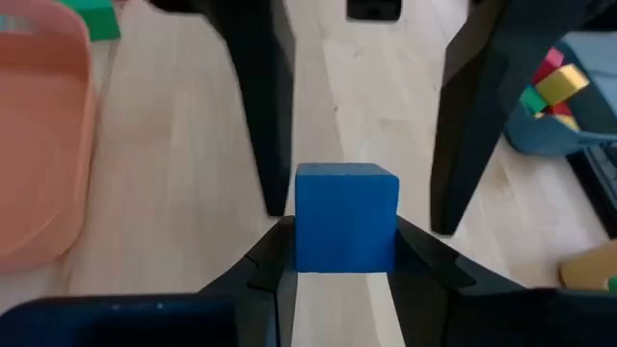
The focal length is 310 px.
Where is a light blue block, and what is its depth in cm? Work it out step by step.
Pixel: (345, 192)
Edges: (296, 217), (395, 217)
Size in pixels = 395 - 296 = 99 px
Real size ≈ 2.9 cm
Distance = focal length * real size / size in pixels = 310 * 2.9 / 99 = 9.1 cm
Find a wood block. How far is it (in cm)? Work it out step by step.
Pixel: (566, 81)
Edges: (553, 72), (570, 96)
Size in pixels = sqrt((570 - 553)^2 + (96 - 72)^2) = 29 px
Real size ≈ 3.2 cm
Distance = focal length * real size / size in pixels = 310 * 3.2 / 29 = 34.2 cm
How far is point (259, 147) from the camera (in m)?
0.092
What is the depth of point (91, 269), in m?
0.180
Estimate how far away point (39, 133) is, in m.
0.202
